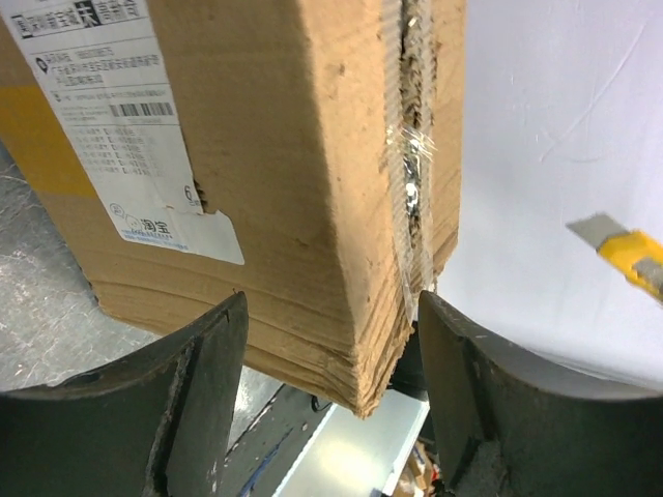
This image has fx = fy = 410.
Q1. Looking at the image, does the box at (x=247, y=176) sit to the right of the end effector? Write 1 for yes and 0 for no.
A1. 0

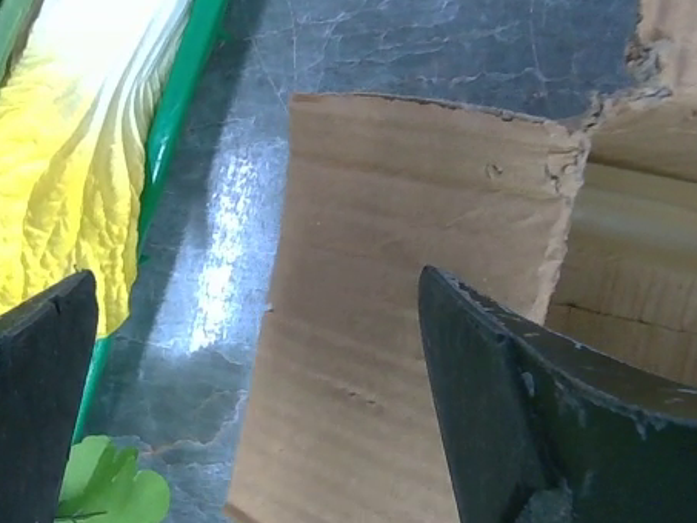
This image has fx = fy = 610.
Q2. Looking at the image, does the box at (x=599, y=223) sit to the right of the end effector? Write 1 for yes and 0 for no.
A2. 1

